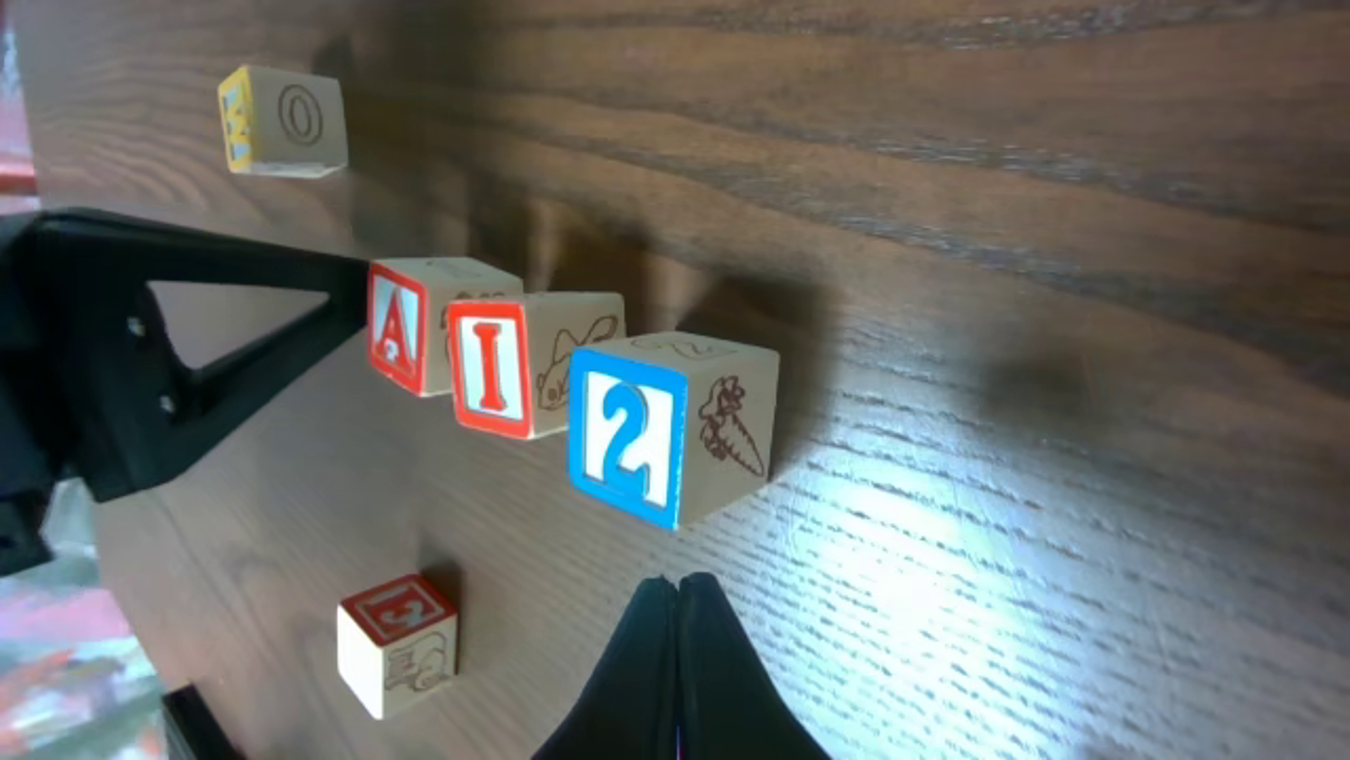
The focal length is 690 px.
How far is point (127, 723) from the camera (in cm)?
107.2
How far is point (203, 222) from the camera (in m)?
0.355
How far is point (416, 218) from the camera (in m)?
0.219
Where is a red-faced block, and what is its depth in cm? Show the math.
Pixel: (401, 638)
Edges: (338, 672), (457, 612)
Size in pixels = √((457 − 338)² + (672 − 612)²) = 133 px
Physical size ≈ 4.7 cm
Depth = focal length × physical size ÷ size in pixels = 690 × 4.7 ÷ 133 = 24.4 cm
